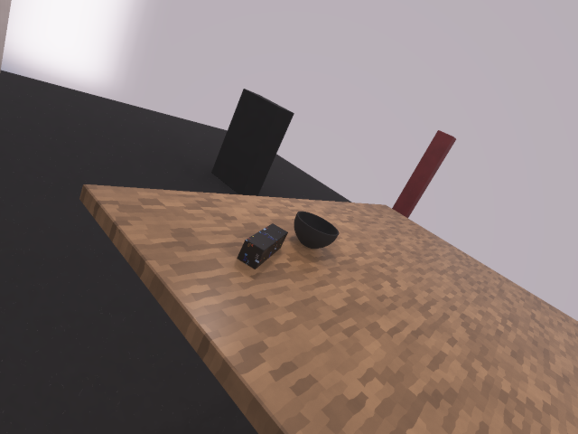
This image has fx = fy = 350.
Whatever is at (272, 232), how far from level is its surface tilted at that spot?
0 deg
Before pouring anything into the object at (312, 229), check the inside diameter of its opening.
0.089 meters
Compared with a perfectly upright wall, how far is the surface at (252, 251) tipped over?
0 deg
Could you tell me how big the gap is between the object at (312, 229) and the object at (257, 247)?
0.050 meters
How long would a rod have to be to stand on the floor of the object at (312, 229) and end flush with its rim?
0.049 meters
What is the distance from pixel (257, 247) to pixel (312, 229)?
0.171 meters
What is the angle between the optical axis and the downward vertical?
72 deg
